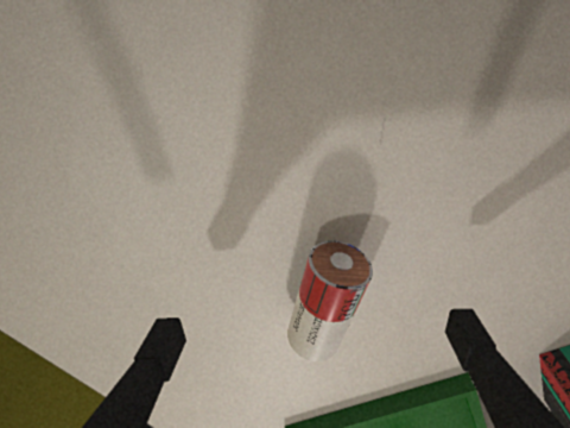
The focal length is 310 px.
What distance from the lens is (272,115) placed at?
9.8cm

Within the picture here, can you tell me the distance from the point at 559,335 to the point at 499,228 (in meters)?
0.123

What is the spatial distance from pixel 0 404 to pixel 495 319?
61.2cm

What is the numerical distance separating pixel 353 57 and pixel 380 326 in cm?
13.9

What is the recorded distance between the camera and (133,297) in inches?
5.85

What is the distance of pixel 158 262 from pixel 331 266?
0.072 m

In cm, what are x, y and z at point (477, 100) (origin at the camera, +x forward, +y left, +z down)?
(9.4, -6.3, -3.7)

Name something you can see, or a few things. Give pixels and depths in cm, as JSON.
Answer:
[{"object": "battery", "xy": [328, 299], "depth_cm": 11.3}]

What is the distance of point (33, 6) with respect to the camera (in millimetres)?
83

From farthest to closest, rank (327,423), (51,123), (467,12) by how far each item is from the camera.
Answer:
(327,423)
(51,123)
(467,12)

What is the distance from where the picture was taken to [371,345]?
0.180 m

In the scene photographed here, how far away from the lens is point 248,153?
106mm

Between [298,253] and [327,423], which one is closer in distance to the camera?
[298,253]

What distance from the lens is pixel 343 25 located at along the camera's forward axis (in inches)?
3.26

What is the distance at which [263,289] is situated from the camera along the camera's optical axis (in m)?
0.147

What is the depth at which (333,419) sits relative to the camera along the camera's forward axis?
0.755 ft

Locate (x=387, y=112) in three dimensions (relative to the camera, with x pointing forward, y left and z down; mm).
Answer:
(97, -33, -33)
